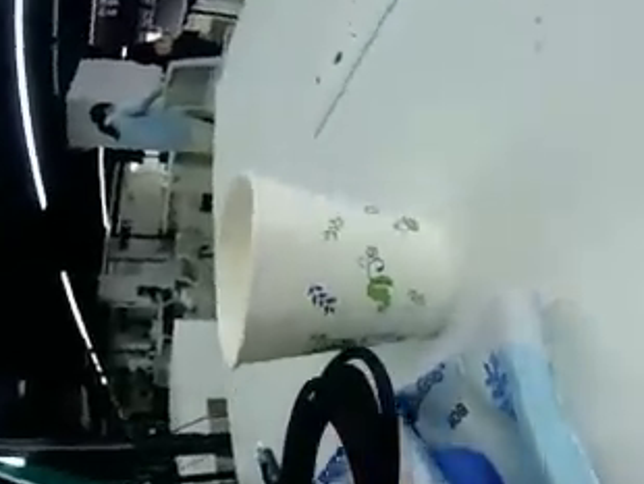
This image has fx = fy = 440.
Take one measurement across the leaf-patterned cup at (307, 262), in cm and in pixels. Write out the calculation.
Actual size ~ 9.9 cm
Endpoints: (217, 273), (452, 245)
Size in pixels = sqrt((452 - 217)**2 + (273 - 245)**2) = 237 px
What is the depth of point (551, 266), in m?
0.129
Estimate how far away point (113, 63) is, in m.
3.647
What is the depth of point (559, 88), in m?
0.121
